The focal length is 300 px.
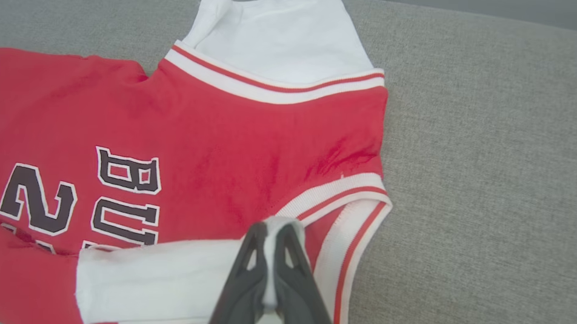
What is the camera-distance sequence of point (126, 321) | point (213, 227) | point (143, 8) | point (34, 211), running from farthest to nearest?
point (143, 8)
point (34, 211)
point (213, 227)
point (126, 321)

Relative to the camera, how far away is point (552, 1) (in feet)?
1.545

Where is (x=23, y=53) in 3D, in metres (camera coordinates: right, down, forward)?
(-0.234, -0.097, 0.252)

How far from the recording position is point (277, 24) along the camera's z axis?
0.802 ft

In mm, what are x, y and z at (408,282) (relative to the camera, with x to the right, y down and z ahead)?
(64, 65, 159)

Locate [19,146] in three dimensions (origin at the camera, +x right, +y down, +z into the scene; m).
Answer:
(-0.218, -0.014, 0.223)

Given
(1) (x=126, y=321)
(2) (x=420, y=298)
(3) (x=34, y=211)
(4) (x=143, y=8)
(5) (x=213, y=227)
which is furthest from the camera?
(4) (x=143, y=8)

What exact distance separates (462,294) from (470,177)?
0.066m

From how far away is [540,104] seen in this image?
19.4 centimetres

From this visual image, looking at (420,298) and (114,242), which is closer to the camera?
(420,298)

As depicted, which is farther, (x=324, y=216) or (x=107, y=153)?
(x=107, y=153)

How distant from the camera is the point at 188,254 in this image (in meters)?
0.134

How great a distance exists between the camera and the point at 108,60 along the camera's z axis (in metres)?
0.233

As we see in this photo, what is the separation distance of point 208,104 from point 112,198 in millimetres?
93

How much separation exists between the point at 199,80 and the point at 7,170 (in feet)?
0.571

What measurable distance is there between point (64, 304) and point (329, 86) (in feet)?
0.694

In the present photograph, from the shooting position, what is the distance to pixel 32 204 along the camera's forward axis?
7.93 inches

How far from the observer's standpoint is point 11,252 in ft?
0.563

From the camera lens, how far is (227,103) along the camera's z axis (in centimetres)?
20.5

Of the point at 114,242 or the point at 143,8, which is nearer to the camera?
the point at 114,242

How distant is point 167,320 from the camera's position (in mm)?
123

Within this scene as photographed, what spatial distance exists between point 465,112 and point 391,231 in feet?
0.292

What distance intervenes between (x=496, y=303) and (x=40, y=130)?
33.0cm
